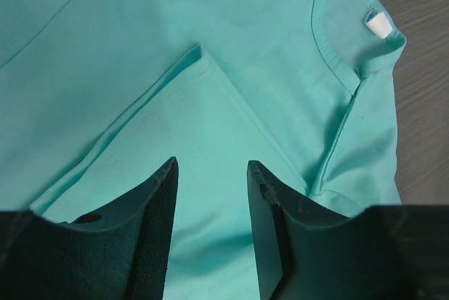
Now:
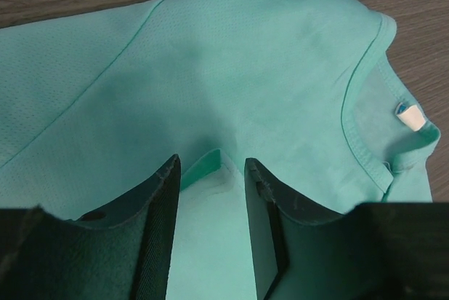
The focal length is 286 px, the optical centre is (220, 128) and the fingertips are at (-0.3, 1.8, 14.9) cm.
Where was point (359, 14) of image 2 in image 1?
out of view
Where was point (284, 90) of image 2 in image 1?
out of view
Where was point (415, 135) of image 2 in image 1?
[382, 42]
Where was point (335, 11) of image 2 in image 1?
out of view
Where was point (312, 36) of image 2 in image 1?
out of view
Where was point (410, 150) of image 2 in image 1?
[377, 56]
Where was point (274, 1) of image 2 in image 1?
out of view
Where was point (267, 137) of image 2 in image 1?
[242, 36]
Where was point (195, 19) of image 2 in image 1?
out of view
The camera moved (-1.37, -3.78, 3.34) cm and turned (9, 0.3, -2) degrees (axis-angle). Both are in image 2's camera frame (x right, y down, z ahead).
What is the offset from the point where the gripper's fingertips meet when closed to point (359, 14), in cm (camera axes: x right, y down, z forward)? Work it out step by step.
Same point in image 1: out of view, so can't triangulate
Estimated depth ~ 17.6 cm
Right of the camera = (x - centre x) * depth / focal length = (359 - 220) * 17.6 / 286 = 8.6 cm
Down from the camera = (y - centre y) * depth / focal length = (14 - 128) * 17.6 / 286 = -7.0 cm
Offset = (right, down, depth) - fingertips = (8.6, -7.0, 17.6) - (-0.3, 1.8, 14.9) = (8.9, -8.8, 2.7) cm
Would closing now pinch that exact spot? no
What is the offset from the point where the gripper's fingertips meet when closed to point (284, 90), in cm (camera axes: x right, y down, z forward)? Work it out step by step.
Same point in image 1: out of view, so can't triangulate
Estimated depth ~ 18.2 cm
Right of the camera = (x - centre x) * depth / focal length = (284 - 220) * 18.2 / 286 = 4.1 cm
Down from the camera = (y - centre y) * depth / focal length = (90 - 128) * 18.2 / 286 = -2.4 cm
Offset = (right, down, depth) - fingertips = (4.1, -2.4, 18.2) - (-0.3, 1.8, 14.9) = (4.4, -4.2, 3.3) cm
Would closing now pinch that exact spot? no
